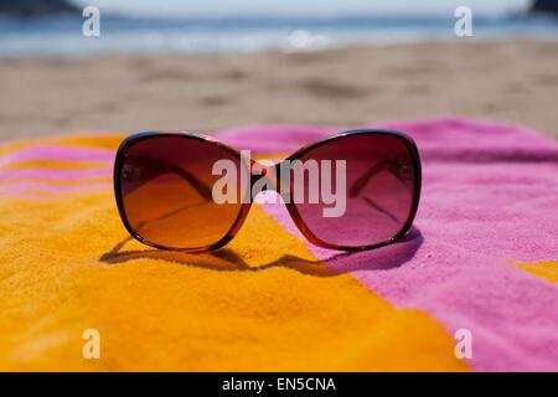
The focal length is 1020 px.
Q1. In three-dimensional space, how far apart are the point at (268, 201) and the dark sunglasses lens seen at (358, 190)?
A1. 7.3 cm

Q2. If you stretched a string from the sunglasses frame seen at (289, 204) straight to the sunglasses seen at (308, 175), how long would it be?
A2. 1.7 cm

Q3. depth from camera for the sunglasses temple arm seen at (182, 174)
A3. 50.3 cm

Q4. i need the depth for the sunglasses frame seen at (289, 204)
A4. 50.0 cm

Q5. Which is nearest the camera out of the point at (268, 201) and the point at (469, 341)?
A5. The point at (469, 341)

